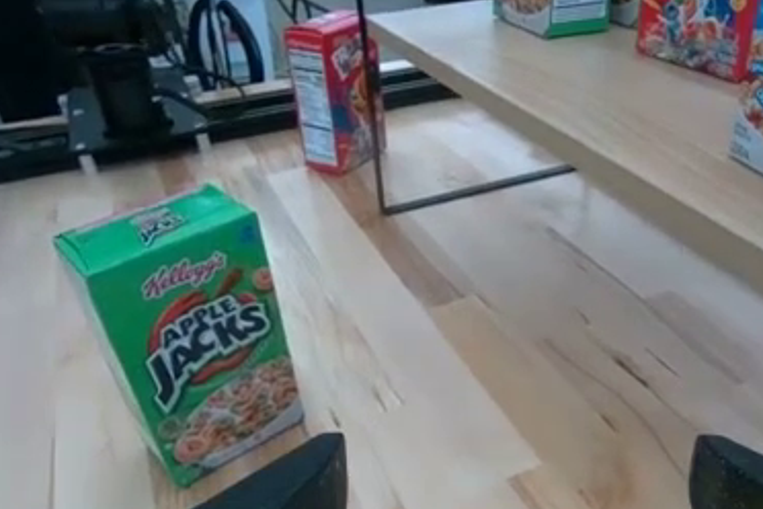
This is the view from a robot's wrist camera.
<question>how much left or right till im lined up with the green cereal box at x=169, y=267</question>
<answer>Left: 128 millimeters.</answer>
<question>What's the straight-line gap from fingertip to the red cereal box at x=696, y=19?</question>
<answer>293 millimeters.</answer>
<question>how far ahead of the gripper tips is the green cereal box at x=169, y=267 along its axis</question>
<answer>163 millimeters.</answer>
